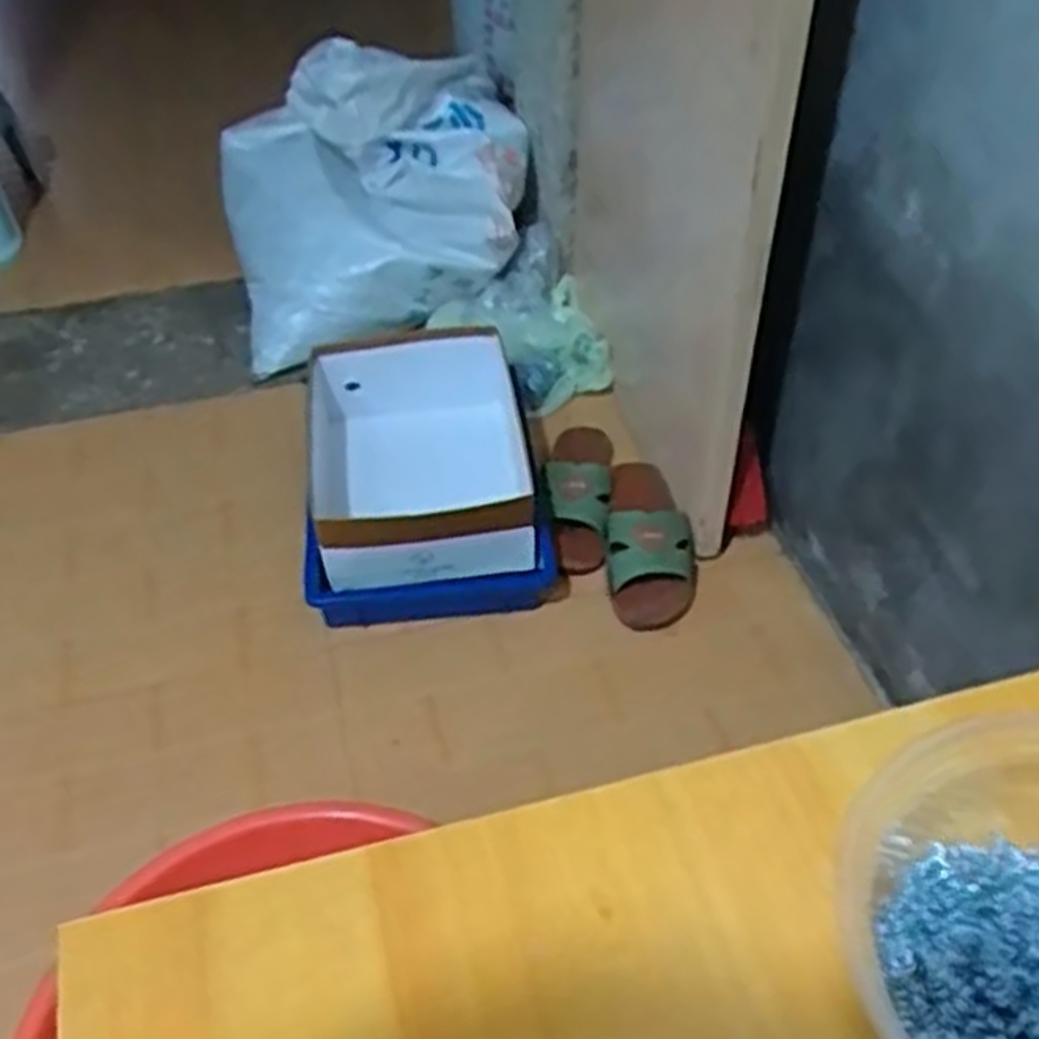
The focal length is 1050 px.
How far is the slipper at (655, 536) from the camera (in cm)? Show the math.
Edge pixels: (646, 463), (646, 631)
True size across the line of sight ≈ 17.9 cm
Size in pixels = 631 − 463 = 168 px
Depth = focal length × true size ÷ size in pixels = 1050 × 17.9 ÷ 168 = 111.9 cm
